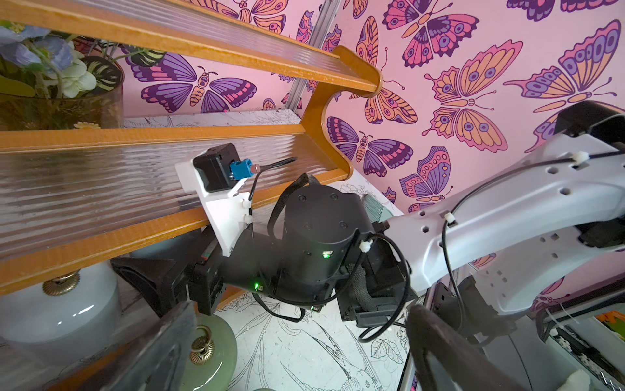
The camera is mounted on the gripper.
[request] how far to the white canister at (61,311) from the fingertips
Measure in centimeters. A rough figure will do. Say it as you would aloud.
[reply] Twenty-one centimetres.
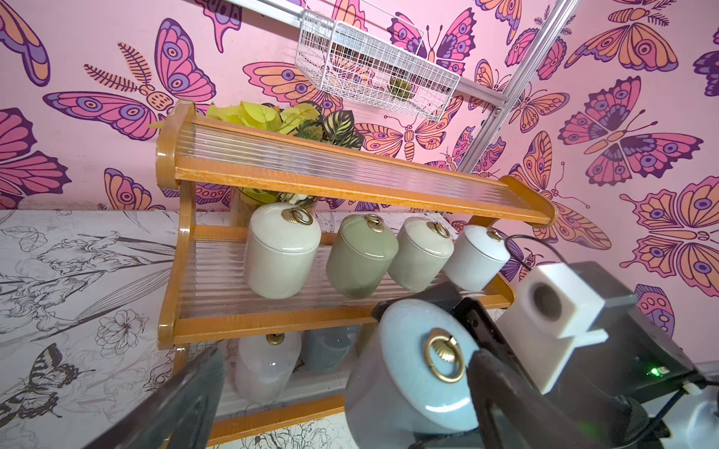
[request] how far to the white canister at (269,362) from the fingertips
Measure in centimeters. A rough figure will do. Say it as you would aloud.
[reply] Twenty-three centimetres.
